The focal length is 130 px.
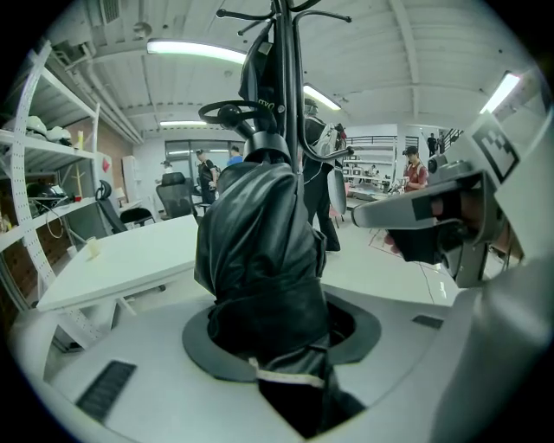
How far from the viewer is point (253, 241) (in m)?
0.077

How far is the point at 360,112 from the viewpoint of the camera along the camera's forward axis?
2649 millimetres

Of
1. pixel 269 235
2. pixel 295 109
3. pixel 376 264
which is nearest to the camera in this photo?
pixel 269 235

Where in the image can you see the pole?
(291, 79)

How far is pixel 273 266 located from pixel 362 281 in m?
1.558

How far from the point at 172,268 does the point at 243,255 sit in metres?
0.424

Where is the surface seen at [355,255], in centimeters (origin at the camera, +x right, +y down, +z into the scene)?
(105.4, 49.4, 162.5)

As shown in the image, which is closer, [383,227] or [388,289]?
[383,227]

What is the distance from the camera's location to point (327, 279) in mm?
1282

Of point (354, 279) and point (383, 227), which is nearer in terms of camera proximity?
point (383, 227)

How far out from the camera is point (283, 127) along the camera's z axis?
6.78 inches

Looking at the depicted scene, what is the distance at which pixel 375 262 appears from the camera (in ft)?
4.721

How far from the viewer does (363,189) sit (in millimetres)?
3380

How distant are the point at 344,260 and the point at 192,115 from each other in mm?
4645

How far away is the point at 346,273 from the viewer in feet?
4.356

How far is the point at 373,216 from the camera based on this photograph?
110 millimetres

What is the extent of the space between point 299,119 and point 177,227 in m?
0.749

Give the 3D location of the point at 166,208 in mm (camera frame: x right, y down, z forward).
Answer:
(-1485, -158, 1416)
